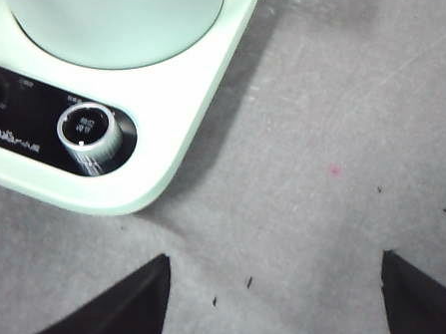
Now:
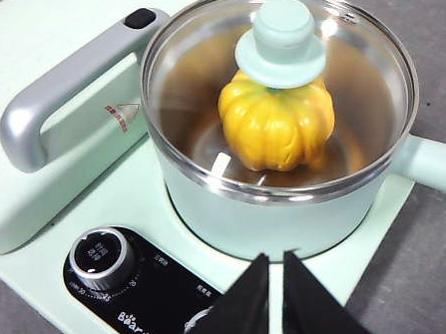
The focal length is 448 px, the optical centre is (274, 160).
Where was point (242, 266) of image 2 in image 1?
[108, 75]
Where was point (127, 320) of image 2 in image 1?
[4, 135]
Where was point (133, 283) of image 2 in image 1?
[2, 106]
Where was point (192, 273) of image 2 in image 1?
[59, 88]
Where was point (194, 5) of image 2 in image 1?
out of view
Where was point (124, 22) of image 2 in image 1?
out of view
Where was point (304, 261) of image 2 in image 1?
[166, 61]
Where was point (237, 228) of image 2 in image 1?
[86, 26]
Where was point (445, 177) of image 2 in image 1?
out of view
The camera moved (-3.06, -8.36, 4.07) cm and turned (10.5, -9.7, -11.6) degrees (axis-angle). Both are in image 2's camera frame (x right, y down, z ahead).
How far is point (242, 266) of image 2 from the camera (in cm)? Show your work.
In image 1: (108, 75)
Lens distortion: small
With the camera's turn undone = (108, 75) rotated by (-10.5, 9.7, 11.6) degrees = (203, 138)
Shift in y = 138 − 266 = -128 px
Pixels from centre = 138 − 160 = -22 px
Depth = (focal length × move down − pixels from centre × move ahead) / shift = (448 × (-8.36) − (-22) × 4.07) / (-128) = (-3745.28 − (-89.54)) / (-128) = -3655.74 / (-128) = 28.6 cm
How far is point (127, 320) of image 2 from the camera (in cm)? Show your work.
In image 1: (4, 135)
Lens distortion: small
With the camera's turn undone = (4, 135) rotated by (-10.5, 9.7, 11.6) degrees = (101, 173)
Shift in y = 173 − 320 = -147 px
Pixels from centre = 173 − 160 = 13 px
Depth = (focal length × move down − pixels from centre × move ahead) / shift = (448 × (-8.36) − 13 × 4.07) / (-147) = (-3745.28 − 52.91) / (-147) = -3798.19 / (-147) = 25.8 cm
